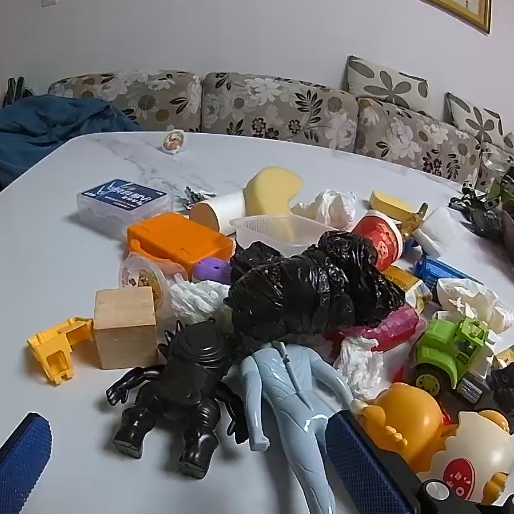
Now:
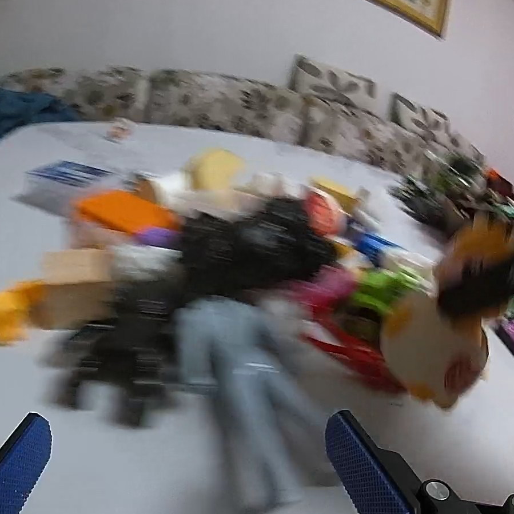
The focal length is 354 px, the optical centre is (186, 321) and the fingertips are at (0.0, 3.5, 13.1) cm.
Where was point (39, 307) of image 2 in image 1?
[91, 347]
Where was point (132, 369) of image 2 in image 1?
[189, 419]
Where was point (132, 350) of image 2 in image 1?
[188, 400]
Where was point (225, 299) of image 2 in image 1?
[280, 346]
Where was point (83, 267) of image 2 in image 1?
[135, 308]
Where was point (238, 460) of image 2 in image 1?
out of view
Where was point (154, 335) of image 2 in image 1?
[211, 384]
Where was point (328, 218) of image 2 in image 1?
[386, 245]
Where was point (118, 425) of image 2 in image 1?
[172, 475]
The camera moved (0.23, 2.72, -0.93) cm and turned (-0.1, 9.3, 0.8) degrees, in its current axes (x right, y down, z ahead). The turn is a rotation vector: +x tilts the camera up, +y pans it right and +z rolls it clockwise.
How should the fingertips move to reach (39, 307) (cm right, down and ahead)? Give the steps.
Match in image 1: (91, 347)
Lens distortion: small
Without the rotation = (91, 347) rotated by (0.1, -9.3, -0.8) degrees = (26, 350)
Disparity in y = 350 - 307 = 43 px
Pixels from centre = 350 - 321 = 29 px
Depth = (focal length * move down - pixels from centre * move ahead) / disparity = (354 * 2.72 - 29 * (-0.93)) / 43 = (962.88 - (-26.97)) / 43 = 989.85 / 43 = 23.0 cm
Right of the camera ~ -10.2 cm
Down from the camera ~ -1.0 cm
Offset = (right, down, depth) - fingertips = (-10.2, -1.0, 23.0) - (0.0, 3.5, 13.1) = (-10.2, -4.5, 9.9) cm
Between the fingers? no
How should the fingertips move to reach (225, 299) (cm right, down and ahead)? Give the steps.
Match in image 1: (280, 346)
Lens distortion: small
Without the rotation = (280, 346) rotated by (0.1, -9.3, -0.8) degrees = (221, 344)
Disparity in y = 344 - 299 = 45 px
Pixels from centre = 344 - 321 = 23 px
Depth = (focal length * move down - pixels from centre * move ahead) / disparity = (354 * 2.72 - 23 * (-0.93)) / 45 = (962.88 - (-21.39)) / 45 = 984.27 / 45 = 21.9 cm
Right of the camera = (x - centre x) * depth / focal length = (225 - 186) * 21.9 / 354 = 2.4 cm
Down from the camera = (y - centre y) * depth / focal length = (299 - 321) * 21.9 / 354 = -1.4 cm
Offset = (right, down, depth) - fingertips = (2.4, -1.4, 21.9) - (0.0, 3.5, 13.1) = (2.4, -4.9, 8.8) cm
Between the fingers? no
